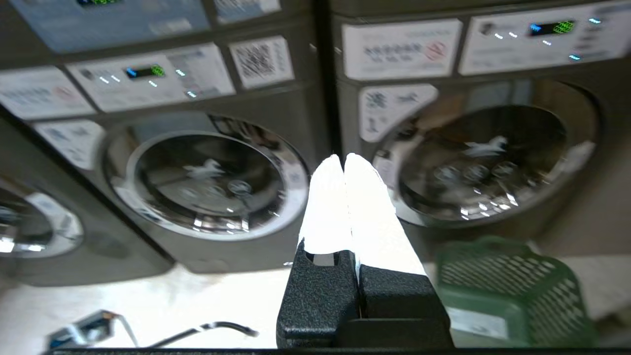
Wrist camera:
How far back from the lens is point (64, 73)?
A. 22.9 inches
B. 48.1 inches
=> A
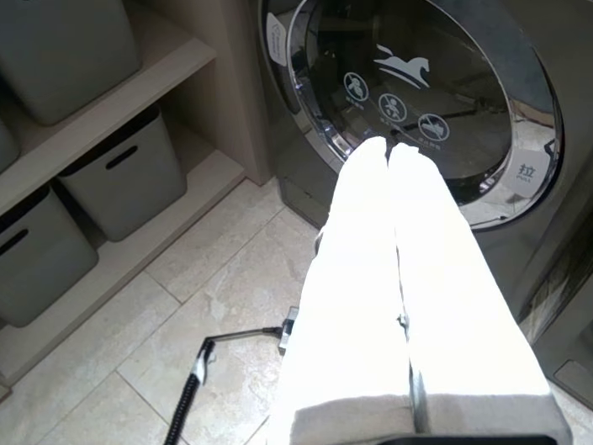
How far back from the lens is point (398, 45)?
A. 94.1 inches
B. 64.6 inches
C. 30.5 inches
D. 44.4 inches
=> C
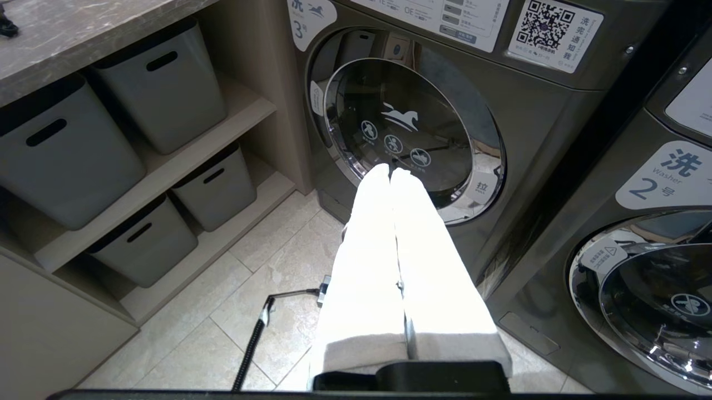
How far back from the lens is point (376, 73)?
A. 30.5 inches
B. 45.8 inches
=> A
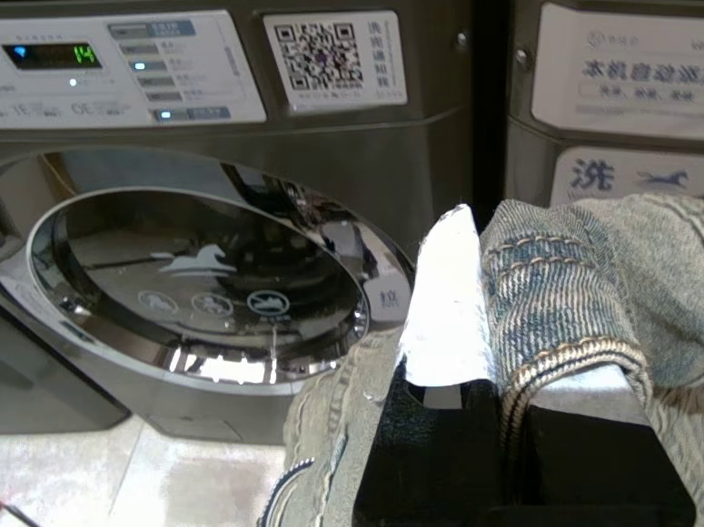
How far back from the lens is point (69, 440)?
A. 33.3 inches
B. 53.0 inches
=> B
